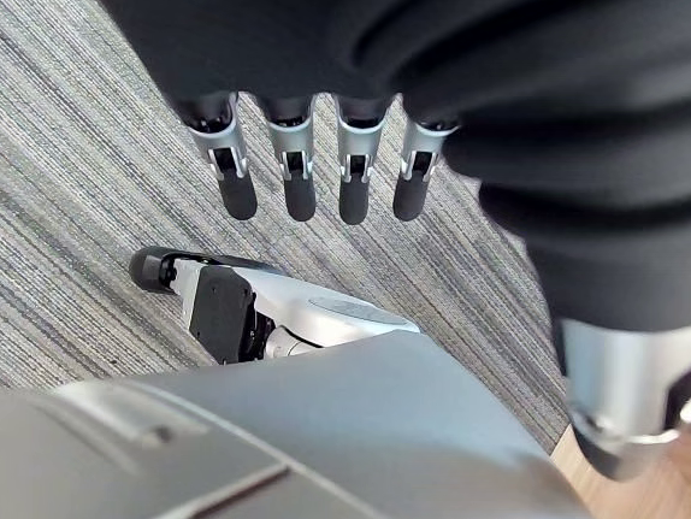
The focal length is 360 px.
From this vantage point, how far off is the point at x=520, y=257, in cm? I'd estimate 65.8 cm.
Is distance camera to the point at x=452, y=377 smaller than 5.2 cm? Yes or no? no
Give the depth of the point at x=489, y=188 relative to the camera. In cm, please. I'd say 6.1 cm.
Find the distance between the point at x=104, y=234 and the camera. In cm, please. Around 44.1 cm.
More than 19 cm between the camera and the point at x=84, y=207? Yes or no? yes
